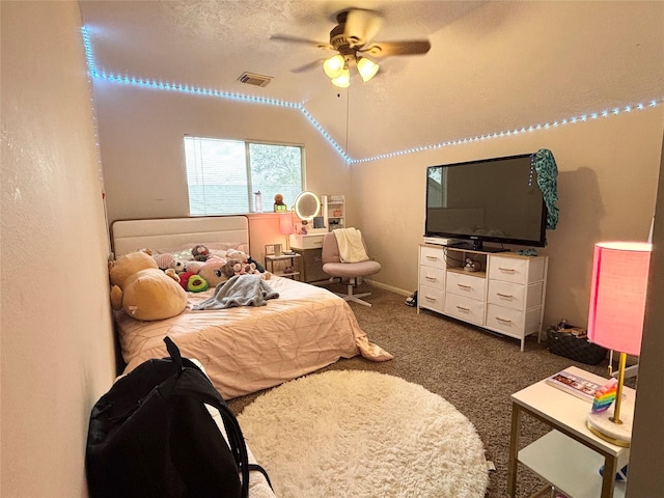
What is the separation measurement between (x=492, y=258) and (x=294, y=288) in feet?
5.97

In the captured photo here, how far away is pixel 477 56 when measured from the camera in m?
2.66

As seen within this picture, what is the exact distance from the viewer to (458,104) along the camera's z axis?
324cm

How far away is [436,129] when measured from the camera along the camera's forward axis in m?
3.73

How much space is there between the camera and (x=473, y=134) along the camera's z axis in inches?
139

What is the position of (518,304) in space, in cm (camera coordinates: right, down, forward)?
(161, 48, 292)

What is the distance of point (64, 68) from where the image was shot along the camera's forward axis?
1165 mm

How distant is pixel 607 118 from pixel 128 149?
4484 mm

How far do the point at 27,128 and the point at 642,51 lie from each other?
3101 millimetres

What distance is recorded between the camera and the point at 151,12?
2295 mm

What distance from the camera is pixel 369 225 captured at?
5.17 meters

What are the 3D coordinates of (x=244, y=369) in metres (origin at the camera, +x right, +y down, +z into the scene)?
(-0.59, 0.81, 2.26)

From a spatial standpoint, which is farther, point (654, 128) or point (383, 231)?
point (383, 231)

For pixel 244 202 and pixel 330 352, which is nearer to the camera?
pixel 330 352

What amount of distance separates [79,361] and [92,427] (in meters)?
0.17

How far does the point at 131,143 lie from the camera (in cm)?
368

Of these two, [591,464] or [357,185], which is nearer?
[591,464]

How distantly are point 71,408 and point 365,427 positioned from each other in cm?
157

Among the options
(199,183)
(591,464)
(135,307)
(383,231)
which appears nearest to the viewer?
(591,464)

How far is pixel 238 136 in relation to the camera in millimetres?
4289

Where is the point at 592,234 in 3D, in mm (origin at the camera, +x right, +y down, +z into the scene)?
(2152, -116, 2783)

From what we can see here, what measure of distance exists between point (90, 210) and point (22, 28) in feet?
4.09

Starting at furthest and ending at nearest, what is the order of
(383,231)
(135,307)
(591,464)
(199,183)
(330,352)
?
1. (383,231)
2. (199,183)
3. (330,352)
4. (135,307)
5. (591,464)
